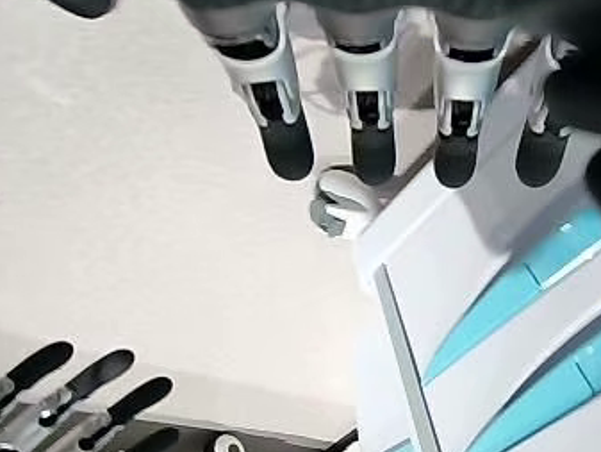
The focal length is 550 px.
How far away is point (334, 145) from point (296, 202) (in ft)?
0.374

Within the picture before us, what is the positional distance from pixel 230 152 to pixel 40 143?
9.22 inches

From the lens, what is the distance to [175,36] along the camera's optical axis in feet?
2.469

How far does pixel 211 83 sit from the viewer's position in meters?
0.788

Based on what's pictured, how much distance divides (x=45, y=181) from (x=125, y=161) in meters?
0.109

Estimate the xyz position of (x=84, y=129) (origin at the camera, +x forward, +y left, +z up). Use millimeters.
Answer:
(811, 270, 114)

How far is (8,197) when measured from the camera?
0.856 m

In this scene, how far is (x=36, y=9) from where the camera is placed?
72.5cm

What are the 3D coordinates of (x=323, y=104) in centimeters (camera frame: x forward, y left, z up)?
(81.7, -3.6, 16.4)

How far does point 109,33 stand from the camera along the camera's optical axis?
74.6 cm

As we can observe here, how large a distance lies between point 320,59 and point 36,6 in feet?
1.031

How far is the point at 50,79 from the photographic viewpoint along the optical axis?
76.9 centimetres

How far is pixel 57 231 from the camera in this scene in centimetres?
90.0

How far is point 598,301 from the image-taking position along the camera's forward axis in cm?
42.0

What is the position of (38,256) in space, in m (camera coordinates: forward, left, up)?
(0.921, 0.388, -0.055)

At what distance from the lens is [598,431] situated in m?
0.368

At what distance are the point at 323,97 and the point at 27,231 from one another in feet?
1.542
